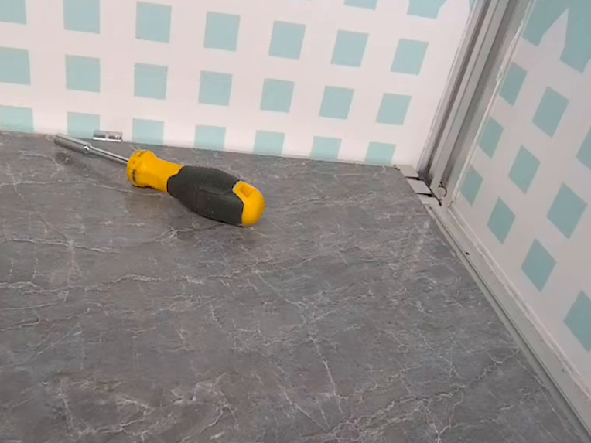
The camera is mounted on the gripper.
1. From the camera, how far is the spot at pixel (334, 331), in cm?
32.0
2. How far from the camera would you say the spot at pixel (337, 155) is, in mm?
569
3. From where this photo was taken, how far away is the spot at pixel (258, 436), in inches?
9.8
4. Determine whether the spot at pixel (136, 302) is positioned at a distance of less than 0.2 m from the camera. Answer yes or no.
no
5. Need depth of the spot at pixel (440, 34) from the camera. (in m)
0.519
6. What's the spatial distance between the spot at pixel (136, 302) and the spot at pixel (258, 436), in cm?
10.6
